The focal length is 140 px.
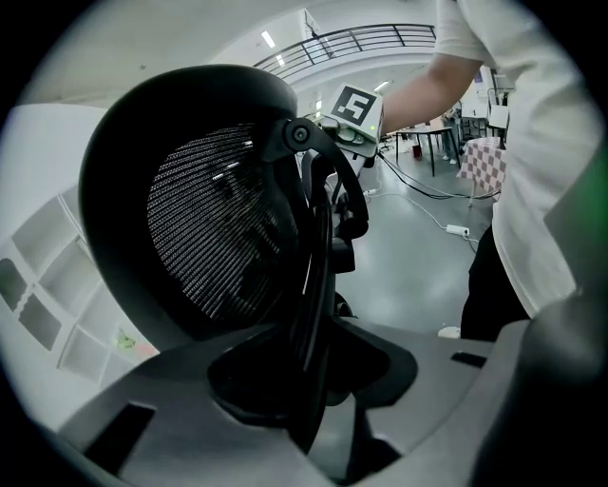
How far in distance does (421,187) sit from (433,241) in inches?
42.13

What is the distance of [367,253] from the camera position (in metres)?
1.31

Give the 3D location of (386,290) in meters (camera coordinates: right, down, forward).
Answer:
(0.605, 0.352, 0.967)

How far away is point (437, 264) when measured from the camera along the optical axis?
880 millimetres

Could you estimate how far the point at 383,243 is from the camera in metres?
1.29

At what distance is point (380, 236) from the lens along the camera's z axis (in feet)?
4.55

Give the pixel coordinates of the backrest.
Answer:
[219,229]

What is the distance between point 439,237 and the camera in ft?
3.34

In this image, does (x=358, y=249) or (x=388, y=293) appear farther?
(x=358, y=249)

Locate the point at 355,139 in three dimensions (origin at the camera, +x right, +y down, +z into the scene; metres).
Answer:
(0.083, -0.174, 0.200)

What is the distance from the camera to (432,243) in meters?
1.02

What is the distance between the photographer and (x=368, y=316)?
0.90m

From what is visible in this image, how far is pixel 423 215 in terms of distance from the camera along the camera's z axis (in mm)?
1282

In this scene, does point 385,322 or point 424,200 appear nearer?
point 385,322

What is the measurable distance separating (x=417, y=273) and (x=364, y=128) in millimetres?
1153

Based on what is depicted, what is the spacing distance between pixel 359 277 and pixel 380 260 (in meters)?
0.25

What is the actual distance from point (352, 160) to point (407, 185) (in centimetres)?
226.3

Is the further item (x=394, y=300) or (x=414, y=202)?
(x=414, y=202)
